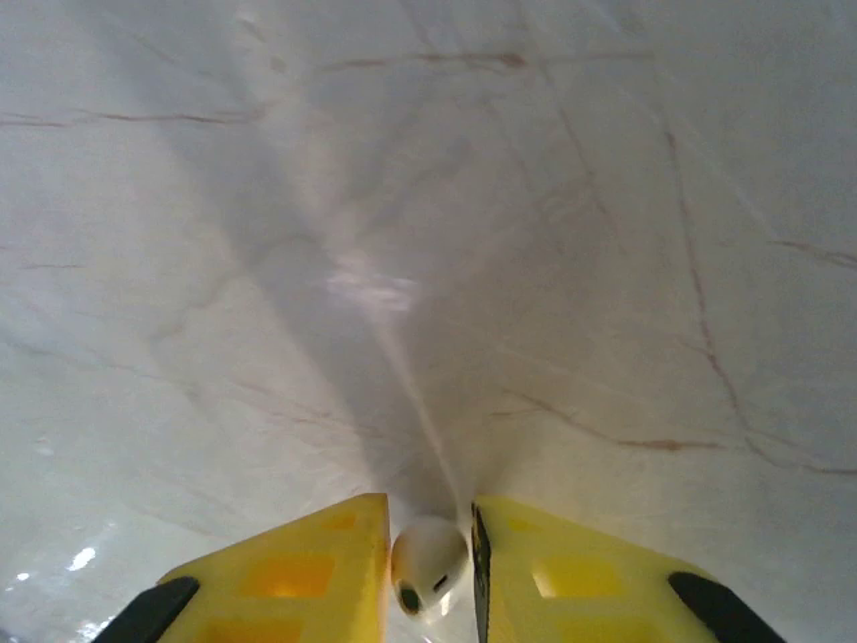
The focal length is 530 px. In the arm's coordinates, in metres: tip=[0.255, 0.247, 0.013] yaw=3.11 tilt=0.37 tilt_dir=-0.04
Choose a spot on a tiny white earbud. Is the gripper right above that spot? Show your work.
Tiny white earbud: pixel (429, 564)
Where the gripper would land: (430, 521)
Error right in the image ≈ 0.002 m
Error up in the image ≈ -0.001 m
Image right, in the arm's axes = (cos(yaw), sin(yaw)) = (cos(3.11), sin(3.11)) = (-1.000, 0.032)
Image up, in the arm's axes = (-sin(yaw), cos(yaw)) = (-0.032, -1.000)
Move = error right × image right + error up × image up = 0.002 × (-1.000, 0.032) + (-0.001) × (-0.032, -1.000) = (-0.002, 0.001) m
Goal = tip + move = (0.255, 0.247) + (-0.002, 0.001) = (0.253, 0.248) m
Distance to move = √((-0.002)² + 0.001²) = 0.002 m
Lined up (within 0.02 m)? 0.002 < 0.02, so yes
